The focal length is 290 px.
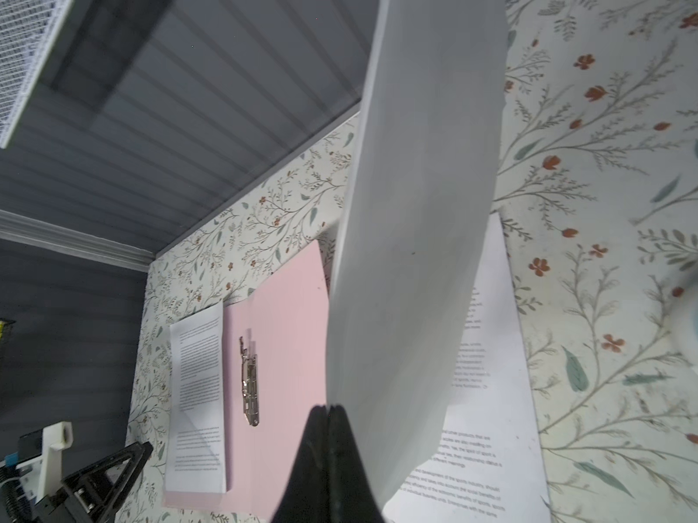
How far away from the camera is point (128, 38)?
368 mm

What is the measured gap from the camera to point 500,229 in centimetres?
32.7

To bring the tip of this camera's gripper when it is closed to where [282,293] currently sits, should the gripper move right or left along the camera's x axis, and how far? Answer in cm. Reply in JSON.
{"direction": "left", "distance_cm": 10.5}

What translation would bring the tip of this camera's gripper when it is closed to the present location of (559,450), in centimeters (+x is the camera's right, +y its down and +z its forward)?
(18.3, 10.0, 16.7)

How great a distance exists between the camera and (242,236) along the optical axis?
0.60 metres

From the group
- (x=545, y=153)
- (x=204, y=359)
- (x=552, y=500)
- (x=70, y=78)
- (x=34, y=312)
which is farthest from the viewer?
(x=34, y=312)

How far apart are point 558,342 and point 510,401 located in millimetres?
67

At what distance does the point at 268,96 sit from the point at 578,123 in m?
0.42

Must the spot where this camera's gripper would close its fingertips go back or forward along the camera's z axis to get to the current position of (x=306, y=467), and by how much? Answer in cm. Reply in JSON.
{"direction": "back", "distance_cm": 2.7}

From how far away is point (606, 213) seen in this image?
0.28 meters

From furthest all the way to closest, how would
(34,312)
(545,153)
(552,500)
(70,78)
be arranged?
(34,312) → (70,78) → (545,153) → (552,500)

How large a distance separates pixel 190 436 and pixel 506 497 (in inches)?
20.34

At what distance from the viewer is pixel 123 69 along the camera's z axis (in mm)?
402

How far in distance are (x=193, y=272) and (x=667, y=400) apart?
75.1 cm

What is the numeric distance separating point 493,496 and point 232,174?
2.123ft

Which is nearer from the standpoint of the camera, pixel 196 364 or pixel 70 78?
pixel 70 78

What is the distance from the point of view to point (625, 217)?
274 millimetres

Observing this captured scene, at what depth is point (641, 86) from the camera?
0.952ft

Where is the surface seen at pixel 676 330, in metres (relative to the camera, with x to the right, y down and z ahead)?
(0.248, 0.049, 0.242)

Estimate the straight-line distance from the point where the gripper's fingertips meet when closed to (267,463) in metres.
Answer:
0.41

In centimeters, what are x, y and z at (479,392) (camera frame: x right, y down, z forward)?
(12.8, 12.1, 30.3)

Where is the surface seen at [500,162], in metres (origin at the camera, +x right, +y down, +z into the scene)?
(0.171, -0.106, 0.344)

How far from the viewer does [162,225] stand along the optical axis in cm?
75.2

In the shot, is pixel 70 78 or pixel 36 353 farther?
pixel 36 353

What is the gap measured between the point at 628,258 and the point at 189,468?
0.68m

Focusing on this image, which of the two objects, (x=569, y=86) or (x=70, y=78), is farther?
(x=70, y=78)

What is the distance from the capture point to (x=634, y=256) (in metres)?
0.27
